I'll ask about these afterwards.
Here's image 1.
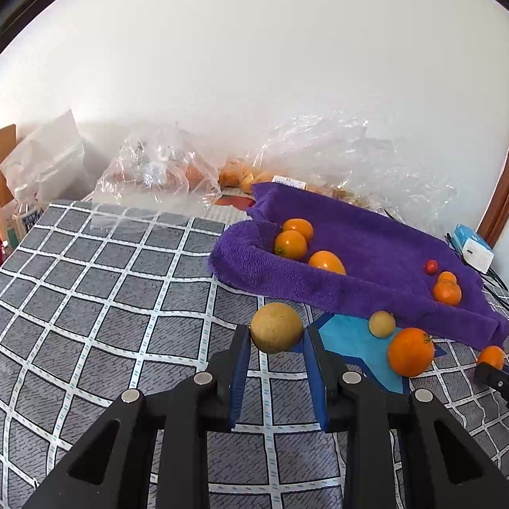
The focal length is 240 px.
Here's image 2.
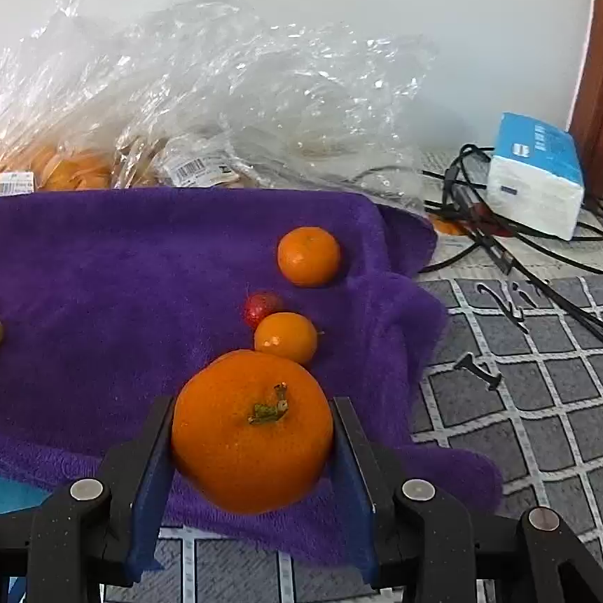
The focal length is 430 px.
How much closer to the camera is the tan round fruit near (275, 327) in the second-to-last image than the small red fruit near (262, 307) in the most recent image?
127 millimetres
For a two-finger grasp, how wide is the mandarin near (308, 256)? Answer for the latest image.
40 millimetres
